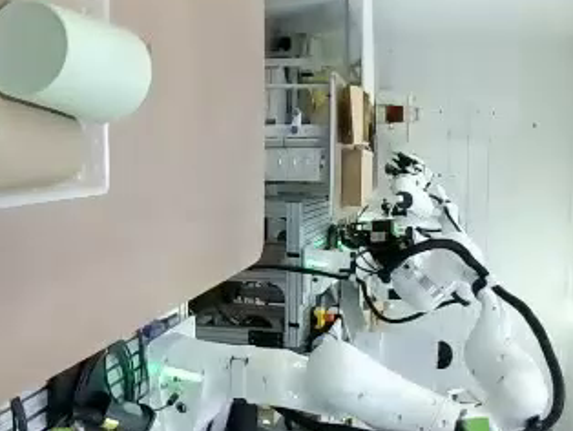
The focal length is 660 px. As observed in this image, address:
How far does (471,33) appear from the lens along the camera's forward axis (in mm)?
4653

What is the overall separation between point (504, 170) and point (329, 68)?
4.931ft

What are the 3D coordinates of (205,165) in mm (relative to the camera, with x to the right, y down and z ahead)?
(-126, -78, 1021)

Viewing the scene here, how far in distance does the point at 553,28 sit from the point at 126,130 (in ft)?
14.223

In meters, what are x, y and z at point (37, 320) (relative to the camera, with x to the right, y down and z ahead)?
(-0.232, 0.098, 0.583)

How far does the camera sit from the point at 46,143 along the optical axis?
0.442 m

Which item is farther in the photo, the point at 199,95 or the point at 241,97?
the point at 241,97

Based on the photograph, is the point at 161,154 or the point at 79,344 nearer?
the point at 79,344

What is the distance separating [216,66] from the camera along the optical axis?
3.450 feet

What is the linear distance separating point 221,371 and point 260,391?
0.262 ft

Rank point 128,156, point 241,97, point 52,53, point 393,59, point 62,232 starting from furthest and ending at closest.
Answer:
point 393,59 > point 241,97 > point 128,156 > point 62,232 > point 52,53

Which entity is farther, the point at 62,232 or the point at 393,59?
the point at 393,59

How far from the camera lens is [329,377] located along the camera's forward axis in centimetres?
114.5

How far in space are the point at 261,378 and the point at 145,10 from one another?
685 millimetres

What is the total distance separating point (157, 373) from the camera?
46.09 inches

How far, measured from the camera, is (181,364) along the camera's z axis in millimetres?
1196

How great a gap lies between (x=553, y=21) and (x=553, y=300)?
6.843 ft

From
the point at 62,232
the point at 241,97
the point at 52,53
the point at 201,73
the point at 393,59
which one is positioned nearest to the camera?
the point at 52,53

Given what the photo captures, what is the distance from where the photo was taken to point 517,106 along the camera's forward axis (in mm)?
4655

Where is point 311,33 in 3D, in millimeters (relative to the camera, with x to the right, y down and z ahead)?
(192, -1364, 4845)

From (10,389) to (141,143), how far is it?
36.5cm

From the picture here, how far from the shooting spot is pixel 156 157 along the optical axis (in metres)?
0.840

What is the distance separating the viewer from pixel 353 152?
2651 millimetres
